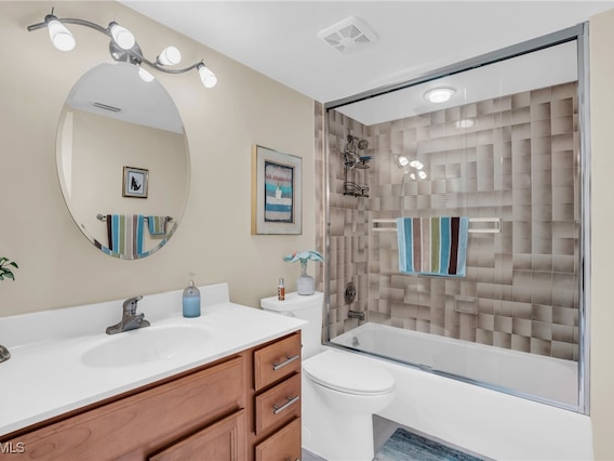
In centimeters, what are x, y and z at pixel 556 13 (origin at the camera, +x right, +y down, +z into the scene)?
(121, -106, 165)

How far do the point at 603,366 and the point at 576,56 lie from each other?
1.57 m

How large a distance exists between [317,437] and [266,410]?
87cm

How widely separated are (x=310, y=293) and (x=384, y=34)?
1.59 meters

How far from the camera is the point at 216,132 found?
72.4 inches

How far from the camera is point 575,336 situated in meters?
2.12

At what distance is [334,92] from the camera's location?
8.21ft

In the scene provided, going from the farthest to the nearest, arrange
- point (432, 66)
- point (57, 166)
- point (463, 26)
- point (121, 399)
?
point (432, 66), point (463, 26), point (57, 166), point (121, 399)

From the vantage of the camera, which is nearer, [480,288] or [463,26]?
[463,26]

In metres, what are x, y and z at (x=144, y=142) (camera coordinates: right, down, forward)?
(-0.75, -0.41, 1.50)

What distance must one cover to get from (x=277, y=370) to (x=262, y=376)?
8cm

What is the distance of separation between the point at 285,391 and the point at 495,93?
2217 millimetres

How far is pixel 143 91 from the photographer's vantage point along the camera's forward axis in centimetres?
150

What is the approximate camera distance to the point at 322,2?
1.52 meters

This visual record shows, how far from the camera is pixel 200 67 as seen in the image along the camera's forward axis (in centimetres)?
167

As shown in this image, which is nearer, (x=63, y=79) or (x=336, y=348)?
(x=63, y=79)

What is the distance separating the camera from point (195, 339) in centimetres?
137

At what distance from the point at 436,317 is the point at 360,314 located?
1.87 ft

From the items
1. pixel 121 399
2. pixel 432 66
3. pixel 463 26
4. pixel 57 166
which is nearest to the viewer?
pixel 121 399

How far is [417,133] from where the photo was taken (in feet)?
7.98

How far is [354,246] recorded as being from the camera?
2728 mm

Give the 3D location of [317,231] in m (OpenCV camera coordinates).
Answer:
(0.08, 0.00, 2.60)

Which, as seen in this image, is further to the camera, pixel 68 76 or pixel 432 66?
pixel 432 66
